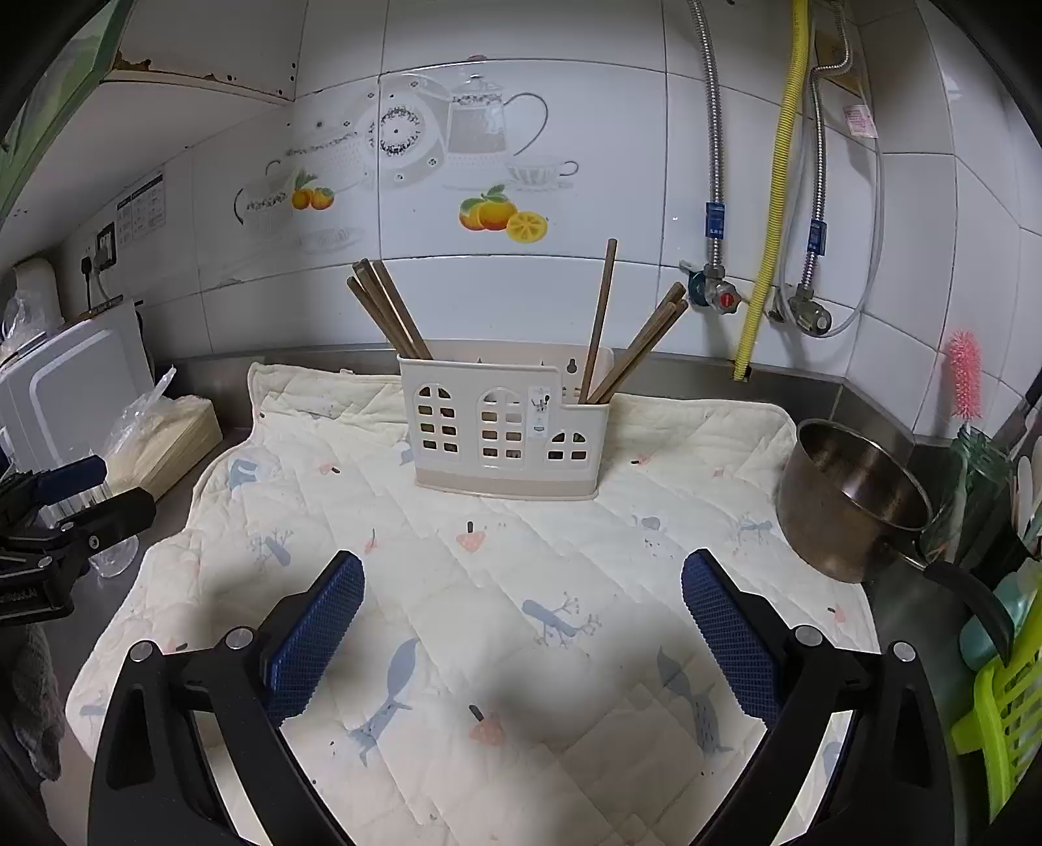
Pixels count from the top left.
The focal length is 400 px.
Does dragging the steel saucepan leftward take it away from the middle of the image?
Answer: no
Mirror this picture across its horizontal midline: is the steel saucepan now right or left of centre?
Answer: right
